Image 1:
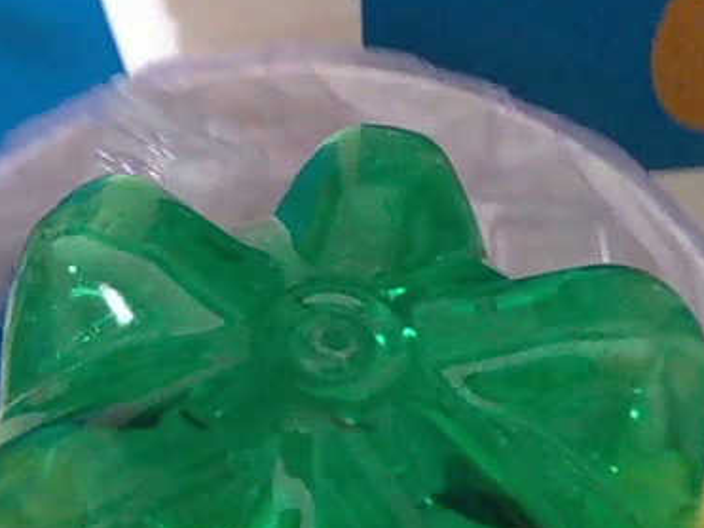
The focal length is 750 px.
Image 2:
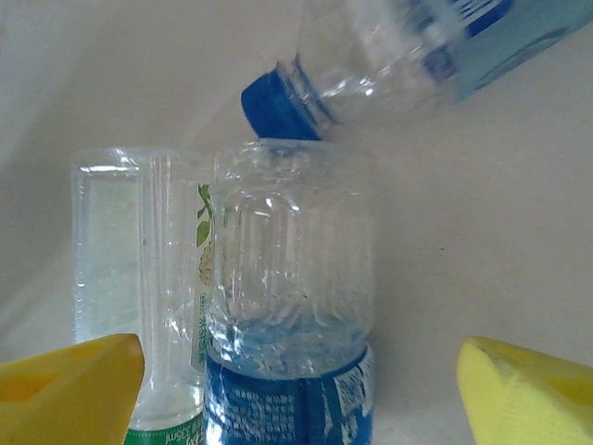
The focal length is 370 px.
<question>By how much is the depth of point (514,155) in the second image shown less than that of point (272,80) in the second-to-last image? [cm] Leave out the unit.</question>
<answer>13.3</answer>
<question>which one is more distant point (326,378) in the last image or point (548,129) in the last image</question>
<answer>point (548,129) in the last image</answer>
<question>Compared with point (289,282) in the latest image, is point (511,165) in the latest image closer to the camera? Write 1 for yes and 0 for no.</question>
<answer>0</answer>
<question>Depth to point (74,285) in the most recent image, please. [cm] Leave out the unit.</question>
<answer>22.3</answer>
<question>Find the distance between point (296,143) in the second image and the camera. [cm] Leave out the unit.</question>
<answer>12.1</answer>
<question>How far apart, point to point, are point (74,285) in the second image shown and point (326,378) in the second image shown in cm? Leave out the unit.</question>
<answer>18.3</answer>
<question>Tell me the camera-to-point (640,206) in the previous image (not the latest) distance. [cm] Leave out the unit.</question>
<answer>22.8</answer>
